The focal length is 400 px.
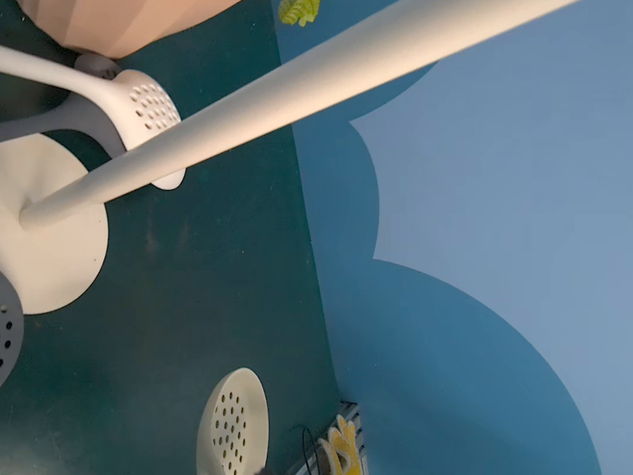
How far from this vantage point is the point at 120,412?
32.5cm

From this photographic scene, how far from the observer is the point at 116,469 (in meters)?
0.314

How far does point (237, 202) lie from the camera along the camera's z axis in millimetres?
513

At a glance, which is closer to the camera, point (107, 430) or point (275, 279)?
point (107, 430)

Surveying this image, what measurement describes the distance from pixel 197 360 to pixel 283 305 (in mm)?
185

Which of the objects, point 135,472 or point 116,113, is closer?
point 116,113

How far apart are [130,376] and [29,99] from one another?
0.797ft

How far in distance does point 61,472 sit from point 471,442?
23.30 inches

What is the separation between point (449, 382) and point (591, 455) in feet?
0.572

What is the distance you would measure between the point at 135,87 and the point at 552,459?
691mm

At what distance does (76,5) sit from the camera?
0.260 meters

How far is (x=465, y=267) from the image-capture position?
0.624 metres

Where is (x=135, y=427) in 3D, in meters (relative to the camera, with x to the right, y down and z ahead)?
(-0.170, 0.168, 0.337)

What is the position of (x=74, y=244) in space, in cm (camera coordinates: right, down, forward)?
(-20.6, 0.6, 29.9)

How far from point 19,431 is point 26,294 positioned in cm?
9.6

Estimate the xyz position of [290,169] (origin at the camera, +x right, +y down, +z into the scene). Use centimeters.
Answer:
(-4.9, -9.9, 64.2)

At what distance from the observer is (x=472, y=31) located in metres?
0.117

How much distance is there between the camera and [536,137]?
56.9 cm

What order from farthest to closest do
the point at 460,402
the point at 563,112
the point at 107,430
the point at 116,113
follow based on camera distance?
the point at 460,402
the point at 563,112
the point at 107,430
the point at 116,113

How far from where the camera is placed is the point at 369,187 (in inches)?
25.96

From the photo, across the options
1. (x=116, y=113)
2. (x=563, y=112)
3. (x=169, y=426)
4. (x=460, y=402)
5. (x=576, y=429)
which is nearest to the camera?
(x=116, y=113)

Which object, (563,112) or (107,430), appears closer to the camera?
(107,430)

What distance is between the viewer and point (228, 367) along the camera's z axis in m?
0.459
